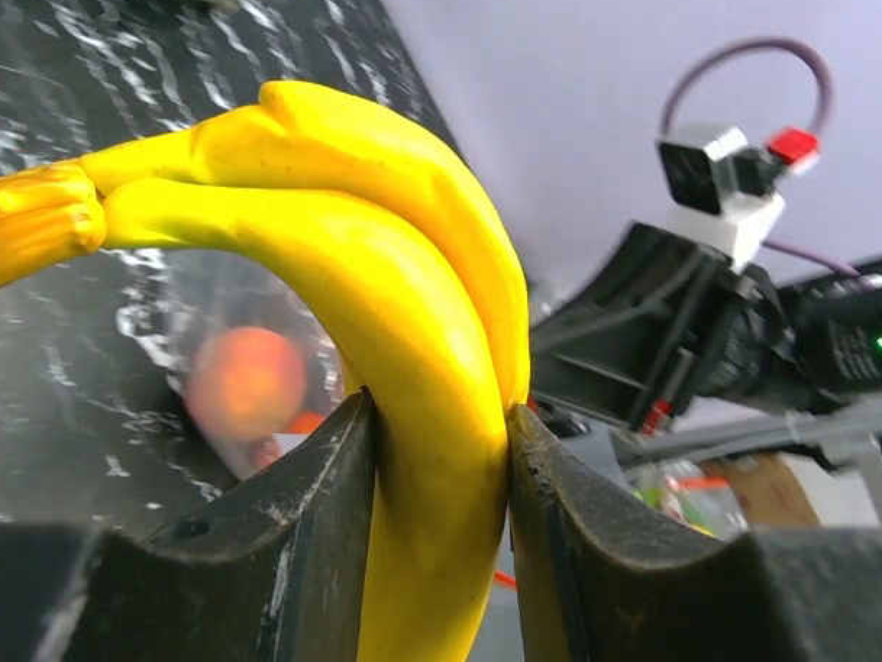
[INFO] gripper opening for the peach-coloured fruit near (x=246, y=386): 7.4 centimeters
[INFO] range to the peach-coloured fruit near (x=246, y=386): 40.0 centimeters
